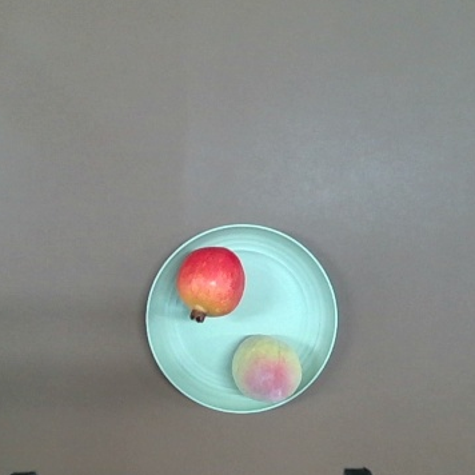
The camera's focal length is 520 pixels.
> Does the width of the green plate at 290,306 exceed 5in?
yep
> Say the depth of the green plate at 290,306. Roughly is fine.
The camera is 24in from the green plate at 290,306.
